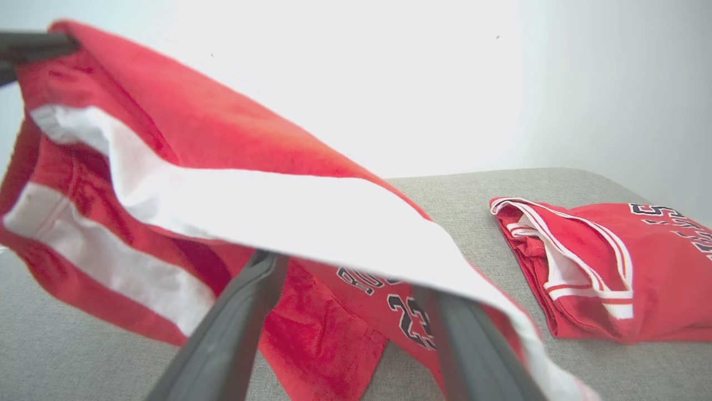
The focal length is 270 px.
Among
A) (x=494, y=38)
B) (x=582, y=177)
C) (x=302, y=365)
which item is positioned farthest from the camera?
(x=494, y=38)

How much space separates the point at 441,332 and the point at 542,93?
2.138ft

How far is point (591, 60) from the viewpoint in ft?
1.636

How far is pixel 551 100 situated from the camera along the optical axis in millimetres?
541

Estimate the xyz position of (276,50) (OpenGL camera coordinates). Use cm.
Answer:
(-16.1, 34.4, -54.5)

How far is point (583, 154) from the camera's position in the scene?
582 mm

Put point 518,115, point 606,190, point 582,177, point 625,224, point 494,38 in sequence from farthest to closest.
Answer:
1. point 518,115
2. point 494,38
3. point 582,177
4. point 606,190
5. point 625,224

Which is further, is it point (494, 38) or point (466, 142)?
point (466, 142)

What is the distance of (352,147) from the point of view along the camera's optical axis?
629mm

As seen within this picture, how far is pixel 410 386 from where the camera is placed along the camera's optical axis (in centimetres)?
17.8

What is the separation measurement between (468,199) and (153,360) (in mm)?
378

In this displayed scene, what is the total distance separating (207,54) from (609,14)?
78.3cm

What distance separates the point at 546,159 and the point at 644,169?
22.6cm

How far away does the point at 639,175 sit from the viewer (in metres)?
0.587

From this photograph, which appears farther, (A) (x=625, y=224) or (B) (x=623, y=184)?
(B) (x=623, y=184)

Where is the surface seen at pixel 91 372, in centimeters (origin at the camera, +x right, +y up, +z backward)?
(-21.9, -12.7, -21.1)

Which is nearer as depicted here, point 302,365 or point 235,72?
point 302,365

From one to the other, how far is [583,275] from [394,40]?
514 millimetres

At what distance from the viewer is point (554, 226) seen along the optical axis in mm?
241

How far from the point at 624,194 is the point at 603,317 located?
0.974 feet

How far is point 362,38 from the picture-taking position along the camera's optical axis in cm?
52.1

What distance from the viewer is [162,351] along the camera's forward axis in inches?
8.66

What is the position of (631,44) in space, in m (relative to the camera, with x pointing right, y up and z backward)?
(0.522, 0.331, -0.478)
